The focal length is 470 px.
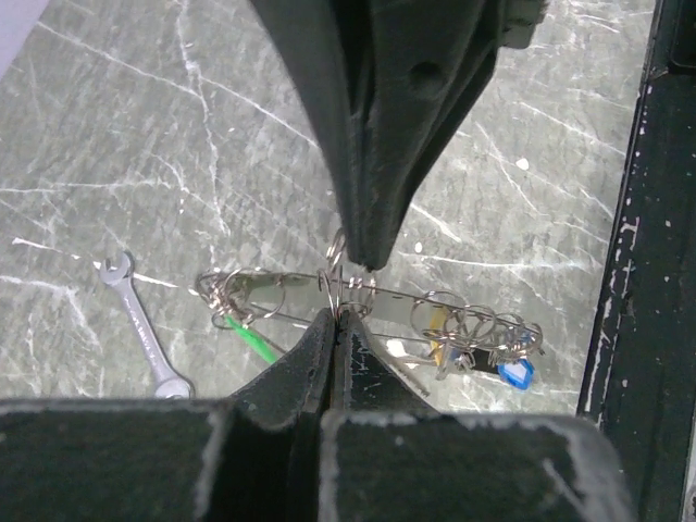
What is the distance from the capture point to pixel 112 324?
420mm

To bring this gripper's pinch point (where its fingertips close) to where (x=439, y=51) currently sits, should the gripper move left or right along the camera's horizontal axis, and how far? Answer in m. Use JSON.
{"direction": "right", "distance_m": 0.020}

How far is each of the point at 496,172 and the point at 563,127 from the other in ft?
0.214

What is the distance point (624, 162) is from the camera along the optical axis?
0.347 meters

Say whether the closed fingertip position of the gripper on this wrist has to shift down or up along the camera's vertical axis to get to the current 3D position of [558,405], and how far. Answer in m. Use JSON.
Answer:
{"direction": "down", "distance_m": 0.077}

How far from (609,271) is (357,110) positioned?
283 mm

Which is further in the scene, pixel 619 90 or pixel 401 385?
pixel 619 90

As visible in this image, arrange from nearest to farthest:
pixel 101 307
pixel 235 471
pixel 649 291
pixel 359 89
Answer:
pixel 235 471, pixel 359 89, pixel 649 291, pixel 101 307

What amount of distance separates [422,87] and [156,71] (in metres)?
0.508

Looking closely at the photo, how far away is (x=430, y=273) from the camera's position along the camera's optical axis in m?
0.358

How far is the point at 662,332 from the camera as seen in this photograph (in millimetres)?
300

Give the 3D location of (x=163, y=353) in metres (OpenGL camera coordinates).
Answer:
(-0.153, -0.078, -0.395)

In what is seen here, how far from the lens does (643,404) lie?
0.951 ft

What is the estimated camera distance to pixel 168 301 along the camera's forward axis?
413 mm

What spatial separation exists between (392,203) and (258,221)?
29.8 cm

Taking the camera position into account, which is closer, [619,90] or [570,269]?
[570,269]

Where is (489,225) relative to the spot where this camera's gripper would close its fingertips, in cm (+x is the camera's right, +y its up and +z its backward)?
(11.1, 4.6, -20.9)

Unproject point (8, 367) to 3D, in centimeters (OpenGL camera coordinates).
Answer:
(-31.2, -9.7, -43.5)

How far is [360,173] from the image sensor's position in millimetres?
127

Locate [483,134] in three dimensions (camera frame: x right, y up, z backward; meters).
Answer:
(0.113, 0.105, -0.387)

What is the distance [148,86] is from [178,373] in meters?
0.321

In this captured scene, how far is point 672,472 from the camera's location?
0.272 m

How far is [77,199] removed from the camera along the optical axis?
0.485 m

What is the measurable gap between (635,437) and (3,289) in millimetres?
558

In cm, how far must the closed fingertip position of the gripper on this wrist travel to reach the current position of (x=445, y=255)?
22.6

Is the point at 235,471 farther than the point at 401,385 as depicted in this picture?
No

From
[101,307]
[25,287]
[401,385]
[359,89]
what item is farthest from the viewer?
[25,287]
